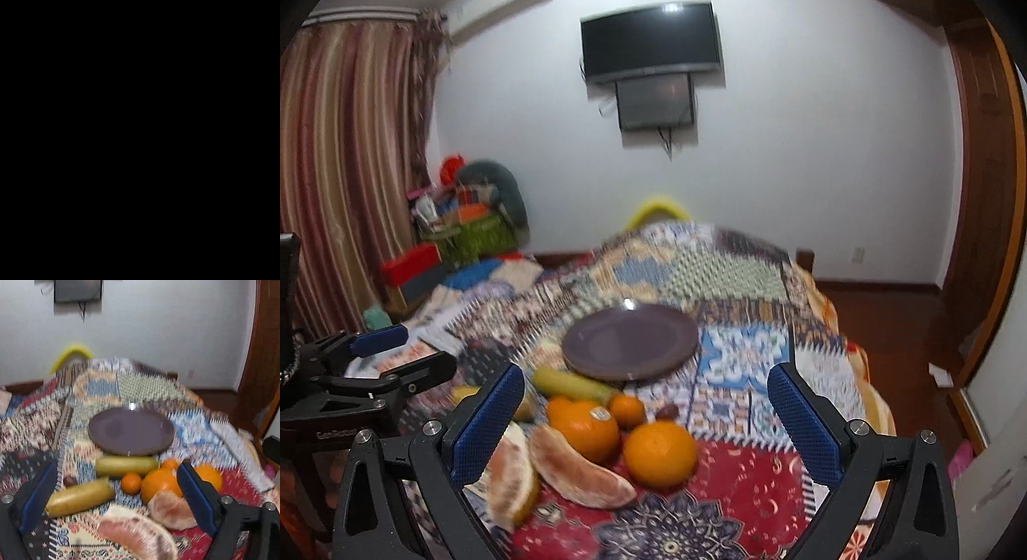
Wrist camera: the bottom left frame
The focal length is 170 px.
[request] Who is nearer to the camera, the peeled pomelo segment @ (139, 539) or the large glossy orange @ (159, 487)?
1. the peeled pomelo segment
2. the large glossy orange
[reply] 1. the peeled pomelo segment
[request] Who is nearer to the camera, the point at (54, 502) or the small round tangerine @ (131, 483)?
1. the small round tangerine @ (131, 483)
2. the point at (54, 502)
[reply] 2. the point at (54, 502)
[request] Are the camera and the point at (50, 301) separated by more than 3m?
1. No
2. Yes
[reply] 1. No
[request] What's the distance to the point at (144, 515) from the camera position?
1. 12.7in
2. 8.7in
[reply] 2. 8.7in
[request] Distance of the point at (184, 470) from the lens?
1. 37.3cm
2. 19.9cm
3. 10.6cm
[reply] 3. 10.6cm
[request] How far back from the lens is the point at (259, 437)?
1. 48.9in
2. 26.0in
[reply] 1. 48.9in
